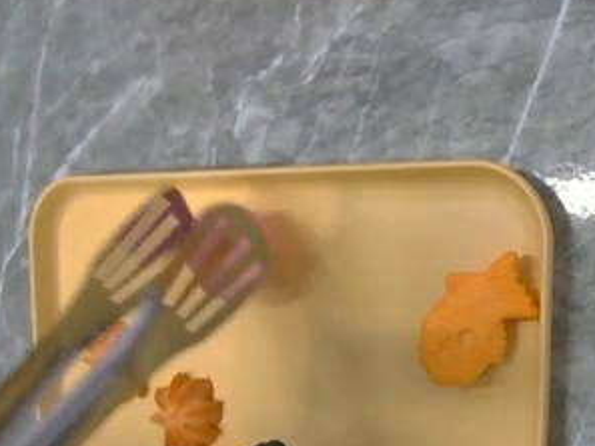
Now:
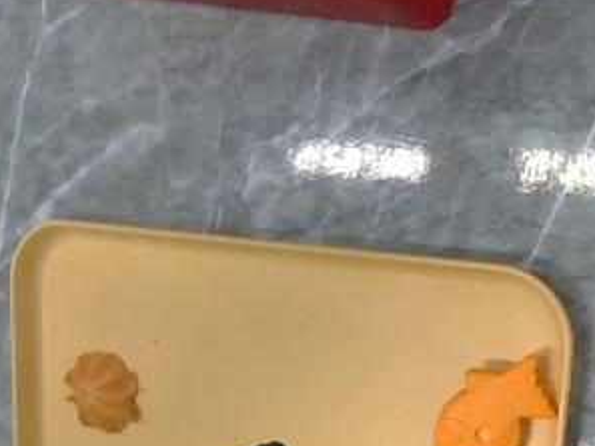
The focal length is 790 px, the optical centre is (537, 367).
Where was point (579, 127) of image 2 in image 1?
[547, 14]
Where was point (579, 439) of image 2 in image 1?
[568, 340]
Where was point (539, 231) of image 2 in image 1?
[515, 126]
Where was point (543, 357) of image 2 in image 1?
[525, 255]
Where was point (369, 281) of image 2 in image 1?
[353, 200]
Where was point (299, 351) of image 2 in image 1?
[291, 280]
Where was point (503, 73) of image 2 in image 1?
out of view
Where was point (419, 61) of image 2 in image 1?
out of view
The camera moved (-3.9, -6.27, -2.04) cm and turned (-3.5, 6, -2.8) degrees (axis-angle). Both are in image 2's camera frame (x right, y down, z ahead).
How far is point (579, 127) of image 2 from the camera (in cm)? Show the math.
In image 1: (547, 14)
Lens distortion: small
Corrected for the turn = (547, 14) rotated by (3.5, -6, 2.8) degrees = (482, -48)
Disparity in y = -48 - 127 = -175 px
Pixels from centre = -48 - 367 = -415 px
Depth = (focal length * move down - pixels from centre * move ahead) / disparity = (790 * (-6.27) - (-415) * (-2.04)) / (-175) = (-4953.3 - 846.6) / (-175) = -5799.9 / (-175) = 33.1 cm
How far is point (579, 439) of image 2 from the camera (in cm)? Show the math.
In image 1: (568, 340)
Lens distortion: small
Corrected for the turn = (568, 340) rotated by (3.5, -6, 2.8) degrees = (488, 291)
Disparity in y = 291 - 439 = -148 px
Pixels from centre = 291 - 367 = -76 px
Depth = (focal length * move down - pixels from centre * move ahead) / disparity = (790 * (-6.27) - (-76) * (-2.04)) / (-148) = (-4953.3 - 155.04) / (-148) = -5108.34 / (-148) = 34.5 cm
